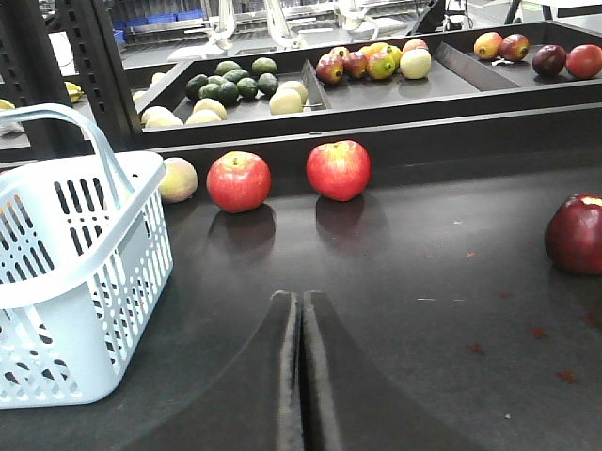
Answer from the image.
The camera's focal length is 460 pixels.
In the frame, the dark red round fruit at (x=550, y=56) relative to the apple is on the right.
To reach the handle, the apple would have to move horizontally in the image, toward the left.
If the dark red round fruit at (x=550, y=56) were picked up and set down at the basket at (x=87, y=262), it would have traveled across the image to the left.
In terms of distance from the viewer, the dark red round fruit at (x=550, y=56) is, compared with the basket at (x=87, y=262), farther.
